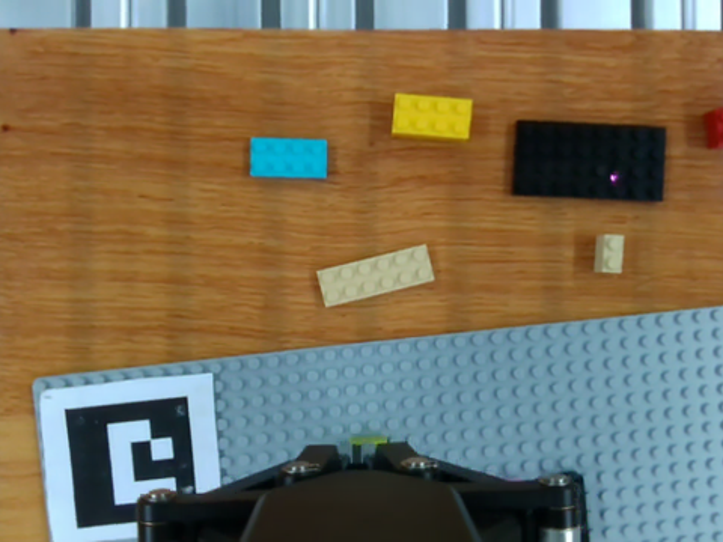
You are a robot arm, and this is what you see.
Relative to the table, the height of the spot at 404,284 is 0mm.
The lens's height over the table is 293mm.
